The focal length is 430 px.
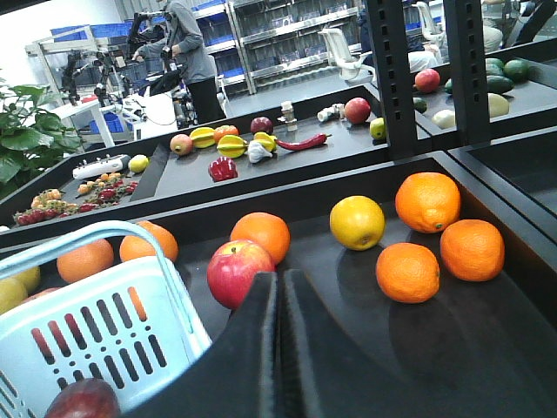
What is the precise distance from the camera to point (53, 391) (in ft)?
1.51

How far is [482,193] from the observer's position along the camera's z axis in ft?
2.02

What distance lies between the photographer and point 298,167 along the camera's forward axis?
0.91 m

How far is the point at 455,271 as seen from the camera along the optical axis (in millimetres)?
537

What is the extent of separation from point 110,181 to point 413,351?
1197mm

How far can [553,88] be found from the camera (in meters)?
1.19

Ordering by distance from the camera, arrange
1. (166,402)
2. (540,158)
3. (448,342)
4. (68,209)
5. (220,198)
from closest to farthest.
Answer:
(166,402), (448,342), (540,158), (220,198), (68,209)

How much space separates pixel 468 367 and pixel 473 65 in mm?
521

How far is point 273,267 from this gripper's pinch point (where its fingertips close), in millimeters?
490

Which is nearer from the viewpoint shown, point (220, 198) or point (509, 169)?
point (509, 169)

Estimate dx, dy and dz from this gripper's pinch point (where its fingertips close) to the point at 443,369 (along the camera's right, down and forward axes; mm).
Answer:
(166, 143, 317)

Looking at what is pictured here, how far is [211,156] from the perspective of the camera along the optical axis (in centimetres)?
145.0

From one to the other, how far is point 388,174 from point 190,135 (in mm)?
986

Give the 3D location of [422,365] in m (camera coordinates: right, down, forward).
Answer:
(0.149, 0.173, 0.449)

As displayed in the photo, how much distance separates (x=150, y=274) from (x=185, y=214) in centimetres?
37.6

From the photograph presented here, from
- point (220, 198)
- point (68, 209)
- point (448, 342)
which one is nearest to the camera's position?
point (448, 342)

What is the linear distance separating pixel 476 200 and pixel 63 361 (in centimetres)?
55.0

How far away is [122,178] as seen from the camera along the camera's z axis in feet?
4.71

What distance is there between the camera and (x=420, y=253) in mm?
521

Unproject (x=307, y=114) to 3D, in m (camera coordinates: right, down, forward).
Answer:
(0.112, -0.298, 1.572)

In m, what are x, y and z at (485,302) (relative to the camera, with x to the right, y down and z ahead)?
(0.244, 0.124, 0.512)

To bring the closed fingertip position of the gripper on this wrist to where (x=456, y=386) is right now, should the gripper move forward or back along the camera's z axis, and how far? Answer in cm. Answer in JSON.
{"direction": "forward", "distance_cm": 29.7}

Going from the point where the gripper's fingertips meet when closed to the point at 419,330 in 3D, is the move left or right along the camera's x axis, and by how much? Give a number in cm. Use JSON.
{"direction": "right", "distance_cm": 16.1}

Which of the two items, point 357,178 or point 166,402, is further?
point 357,178

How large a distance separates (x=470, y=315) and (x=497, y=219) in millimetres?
130

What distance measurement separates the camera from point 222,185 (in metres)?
0.94

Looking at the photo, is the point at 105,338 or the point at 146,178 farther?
the point at 146,178
